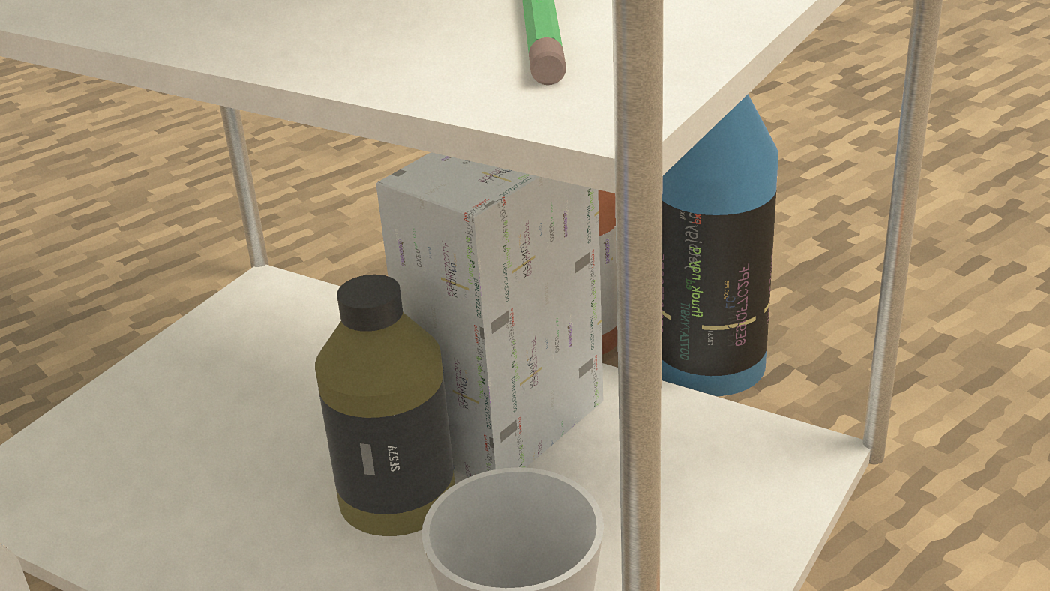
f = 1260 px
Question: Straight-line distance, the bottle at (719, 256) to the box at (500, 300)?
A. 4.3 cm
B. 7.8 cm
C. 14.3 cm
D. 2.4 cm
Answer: C

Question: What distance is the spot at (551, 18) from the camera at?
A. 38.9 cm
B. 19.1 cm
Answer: A

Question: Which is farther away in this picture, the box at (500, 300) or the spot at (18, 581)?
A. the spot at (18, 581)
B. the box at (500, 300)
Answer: B

